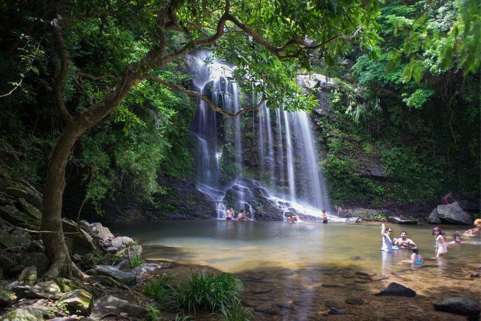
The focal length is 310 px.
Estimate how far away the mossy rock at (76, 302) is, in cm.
326.6
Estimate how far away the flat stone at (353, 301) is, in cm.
469.1
